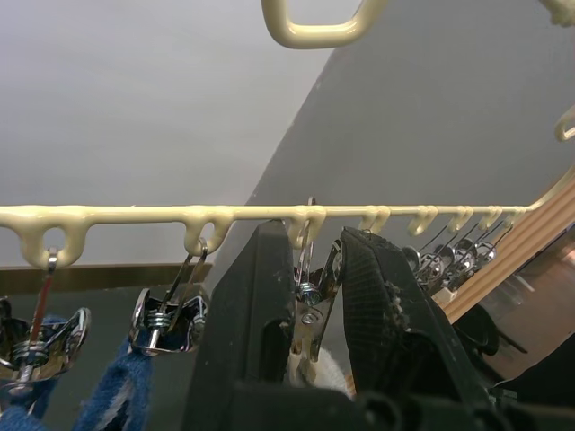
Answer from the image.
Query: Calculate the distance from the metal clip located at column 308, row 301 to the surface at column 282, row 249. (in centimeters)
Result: About 3.6 centimetres apart.
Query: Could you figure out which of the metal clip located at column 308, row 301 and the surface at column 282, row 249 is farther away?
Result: It would be the metal clip located at column 308, row 301.
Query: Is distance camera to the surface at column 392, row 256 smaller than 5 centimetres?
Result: no
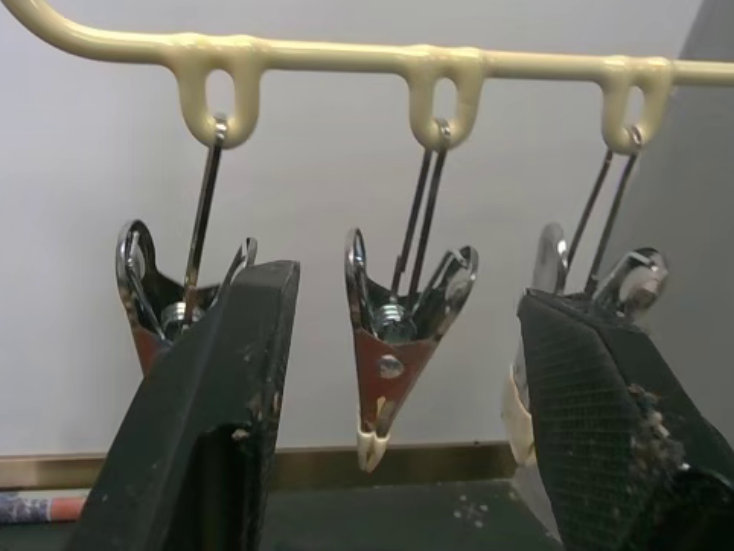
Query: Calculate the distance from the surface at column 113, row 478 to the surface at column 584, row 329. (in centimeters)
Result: About 6.0 centimetres apart.
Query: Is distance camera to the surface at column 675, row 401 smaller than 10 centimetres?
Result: yes
